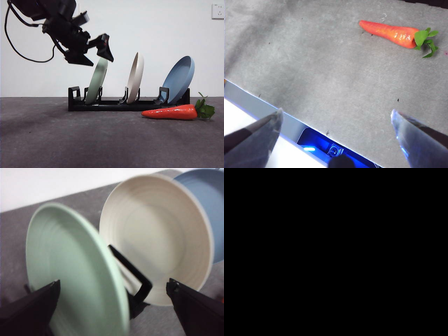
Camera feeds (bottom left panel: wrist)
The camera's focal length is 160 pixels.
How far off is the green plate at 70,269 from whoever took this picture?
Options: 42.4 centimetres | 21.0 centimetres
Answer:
21.0 centimetres
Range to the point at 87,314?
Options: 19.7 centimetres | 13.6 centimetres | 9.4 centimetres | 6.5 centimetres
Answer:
19.7 centimetres
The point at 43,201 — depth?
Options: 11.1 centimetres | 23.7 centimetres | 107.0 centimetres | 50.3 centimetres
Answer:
50.3 centimetres
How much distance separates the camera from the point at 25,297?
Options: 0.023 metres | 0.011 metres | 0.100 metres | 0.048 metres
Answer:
0.100 metres
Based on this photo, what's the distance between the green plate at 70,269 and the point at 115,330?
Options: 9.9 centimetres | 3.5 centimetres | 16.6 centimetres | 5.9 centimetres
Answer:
9.9 centimetres
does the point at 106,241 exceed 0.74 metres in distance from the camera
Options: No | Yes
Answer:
No
